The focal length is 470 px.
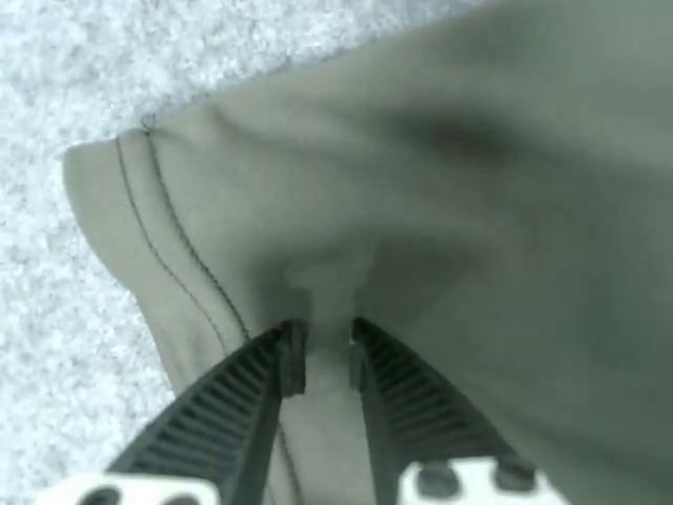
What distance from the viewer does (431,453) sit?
8.3 cm

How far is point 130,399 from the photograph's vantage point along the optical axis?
0.140 meters

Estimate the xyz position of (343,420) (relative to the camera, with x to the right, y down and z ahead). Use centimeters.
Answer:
(0.2, 4.6, 13.2)

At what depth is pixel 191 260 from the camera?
0.425 feet

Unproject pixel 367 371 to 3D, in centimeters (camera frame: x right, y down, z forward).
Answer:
(0.8, 2.7, 11.0)

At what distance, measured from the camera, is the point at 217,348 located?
0.133 m

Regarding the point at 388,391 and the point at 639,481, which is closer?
the point at 388,391

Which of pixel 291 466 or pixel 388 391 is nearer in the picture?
pixel 388 391

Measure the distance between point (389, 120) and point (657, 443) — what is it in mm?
108

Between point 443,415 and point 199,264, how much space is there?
75 millimetres

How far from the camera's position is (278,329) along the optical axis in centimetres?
12.2

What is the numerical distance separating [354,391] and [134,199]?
0.256ft

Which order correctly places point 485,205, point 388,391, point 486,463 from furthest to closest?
point 485,205 > point 388,391 > point 486,463

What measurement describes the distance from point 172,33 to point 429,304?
0.100 metres

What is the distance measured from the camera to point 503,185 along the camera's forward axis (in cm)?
12.0

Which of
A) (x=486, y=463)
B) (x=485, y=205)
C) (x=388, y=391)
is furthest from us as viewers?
(x=485, y=205)

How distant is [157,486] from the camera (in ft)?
0.240

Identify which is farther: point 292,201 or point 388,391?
point 292,201

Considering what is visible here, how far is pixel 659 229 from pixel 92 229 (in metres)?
0.146

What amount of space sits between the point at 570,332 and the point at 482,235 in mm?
33

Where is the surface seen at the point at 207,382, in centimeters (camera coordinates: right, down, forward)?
(-2.7, 2.7, 10.2)

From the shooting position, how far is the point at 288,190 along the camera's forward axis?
12.5 centimetres

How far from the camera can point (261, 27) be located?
0.410ft
